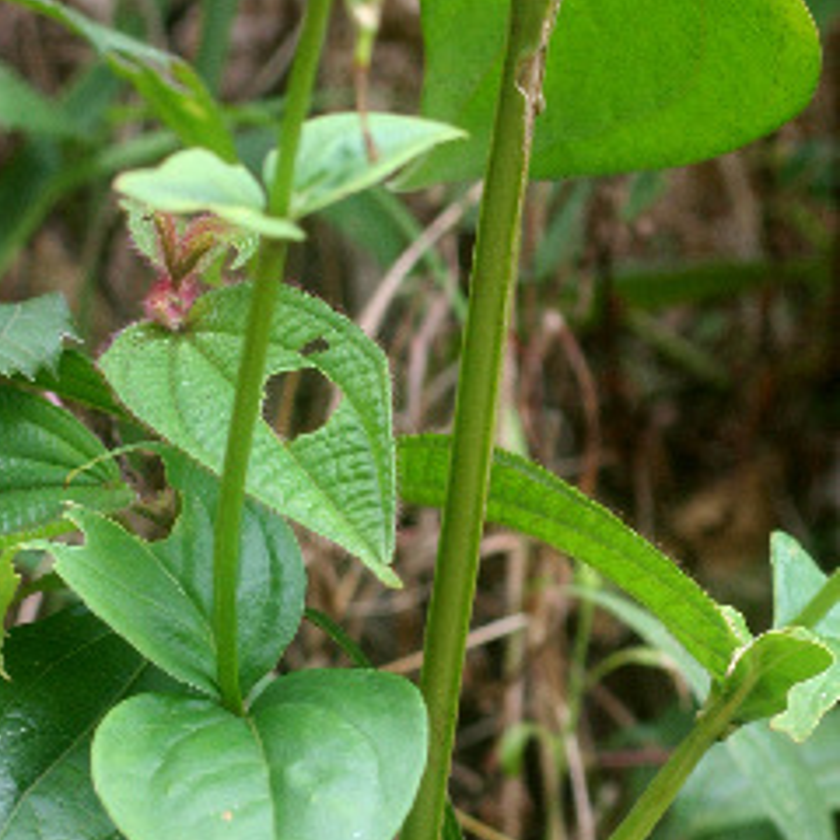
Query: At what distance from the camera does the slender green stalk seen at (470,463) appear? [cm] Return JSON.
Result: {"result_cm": 25.0}
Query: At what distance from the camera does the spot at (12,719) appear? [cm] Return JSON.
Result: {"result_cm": 24.3}
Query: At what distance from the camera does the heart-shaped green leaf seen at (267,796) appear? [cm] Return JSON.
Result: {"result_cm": 21.9}
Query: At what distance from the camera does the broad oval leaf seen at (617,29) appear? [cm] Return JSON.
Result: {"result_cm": 27.5}
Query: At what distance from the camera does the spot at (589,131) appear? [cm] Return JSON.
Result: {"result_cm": 28.3}
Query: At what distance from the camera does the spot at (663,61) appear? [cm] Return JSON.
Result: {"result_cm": 27.5}
